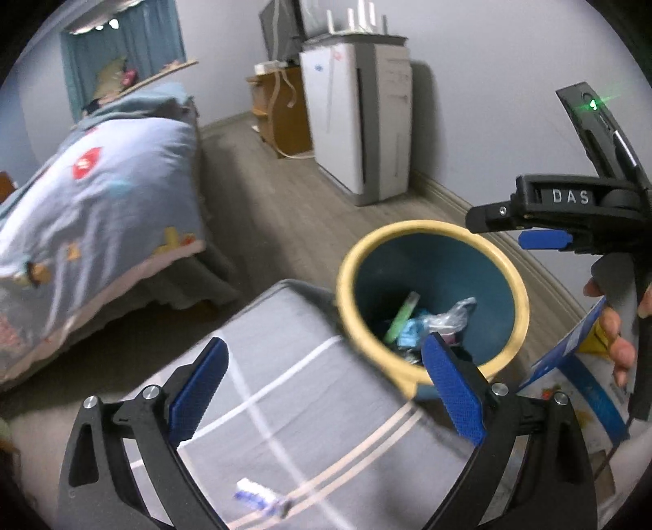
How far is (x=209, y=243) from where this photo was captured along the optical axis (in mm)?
517

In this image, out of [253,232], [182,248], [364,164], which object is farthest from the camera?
[253,232]

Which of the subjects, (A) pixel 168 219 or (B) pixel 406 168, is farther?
(B) pixel 406 168

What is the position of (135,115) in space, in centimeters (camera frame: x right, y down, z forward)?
(-44.7, -36.1, 37.5)

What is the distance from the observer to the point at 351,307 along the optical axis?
28.4cm

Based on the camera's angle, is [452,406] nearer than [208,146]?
Yes

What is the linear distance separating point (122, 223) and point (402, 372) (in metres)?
0.43

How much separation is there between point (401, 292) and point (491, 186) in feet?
1.54

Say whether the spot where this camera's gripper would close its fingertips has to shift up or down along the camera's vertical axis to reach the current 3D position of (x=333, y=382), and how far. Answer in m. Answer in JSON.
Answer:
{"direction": "down", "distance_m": 0.089}

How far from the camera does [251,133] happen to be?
1.79m

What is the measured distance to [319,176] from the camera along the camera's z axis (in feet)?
3.52

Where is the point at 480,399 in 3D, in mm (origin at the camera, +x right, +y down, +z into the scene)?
(50, 42, 62)

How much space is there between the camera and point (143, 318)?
62.1 centimetres

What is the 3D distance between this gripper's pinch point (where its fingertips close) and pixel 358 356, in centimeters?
16.3

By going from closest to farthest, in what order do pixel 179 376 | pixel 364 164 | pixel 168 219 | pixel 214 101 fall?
pixel 179 376, pixel 168 219, pixel 364 164, pixel 214 101

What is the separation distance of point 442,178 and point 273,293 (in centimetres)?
74.0

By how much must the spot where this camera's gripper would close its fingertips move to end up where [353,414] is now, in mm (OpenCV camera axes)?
(28, 117, 99)

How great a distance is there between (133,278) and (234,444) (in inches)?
12.49

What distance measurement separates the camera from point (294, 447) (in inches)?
8.36

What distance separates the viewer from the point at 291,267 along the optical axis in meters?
0.71

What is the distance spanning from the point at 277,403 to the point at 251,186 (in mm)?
1038

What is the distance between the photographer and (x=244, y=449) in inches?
8.32

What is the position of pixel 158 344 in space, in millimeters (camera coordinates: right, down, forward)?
(-466, 207, 561)

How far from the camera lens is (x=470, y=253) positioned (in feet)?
1.16

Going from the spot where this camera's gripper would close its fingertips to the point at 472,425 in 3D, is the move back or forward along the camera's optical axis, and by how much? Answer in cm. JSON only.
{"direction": "back", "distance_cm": 7.1}

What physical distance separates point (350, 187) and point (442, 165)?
0.34 m
